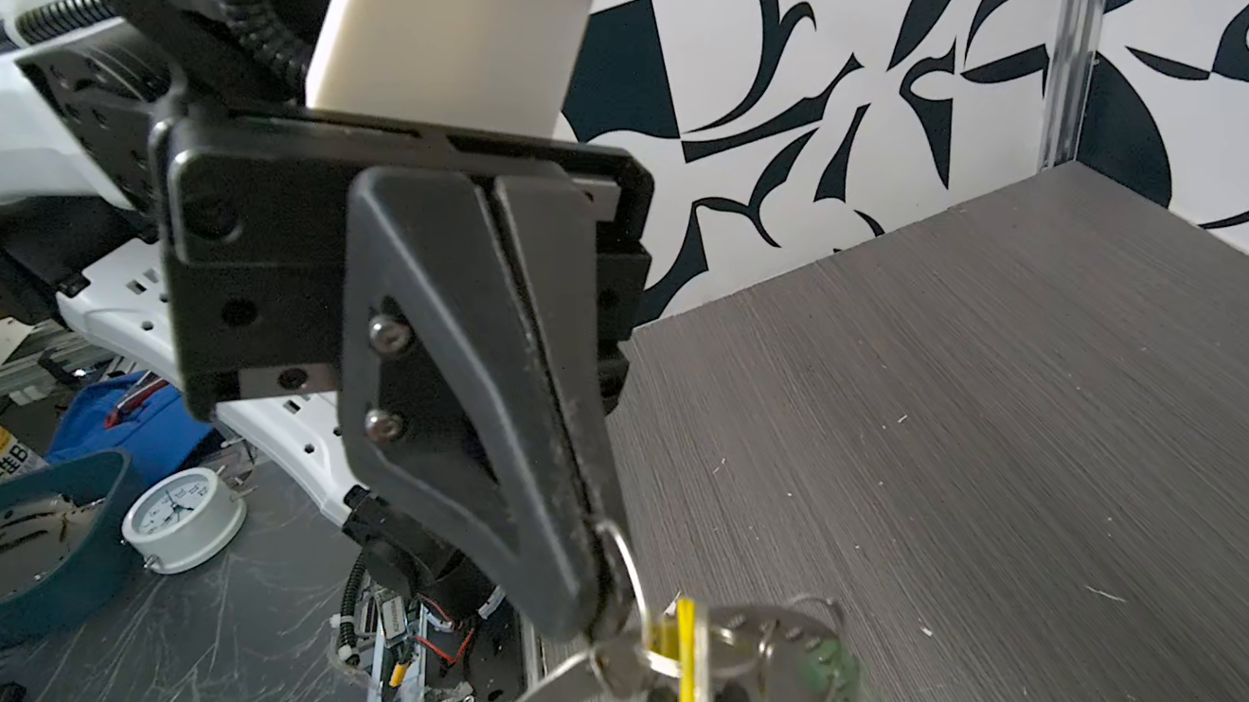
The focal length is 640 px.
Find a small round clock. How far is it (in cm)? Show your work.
Pixel: (183, 518)
Edges: (155, 485), (212, 555)
Span in the image = sqrt((212 - 155)**2 + (555 - 485)**2) = 90 px
Actual span ~ 9.0 cm
Distance from the camera = focal length * actual span / span in the image = 640 * 9.0 / 90 = 64.0 cm
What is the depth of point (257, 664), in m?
0.508
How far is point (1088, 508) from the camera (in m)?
0.459
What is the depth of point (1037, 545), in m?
0.447
